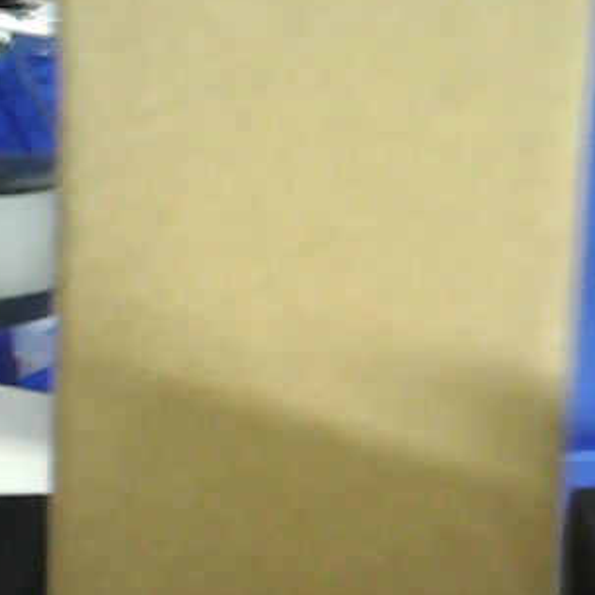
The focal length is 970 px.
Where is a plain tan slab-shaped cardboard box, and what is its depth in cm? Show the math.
Position in the image: (328, 46)
Opposite edges: (65, 318), (570, 321)
Span in the image = sqrt((570 - 65)^2 + (321 - 318)^2) = 505 px
Actual span ≈ 4.8 cm
Depth = focal length * actual span / span in the image = 970 * 4.8 / 505 = 9.2 cm
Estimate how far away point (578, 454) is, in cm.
28.4
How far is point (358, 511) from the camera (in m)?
0.092
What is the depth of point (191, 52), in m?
0.092
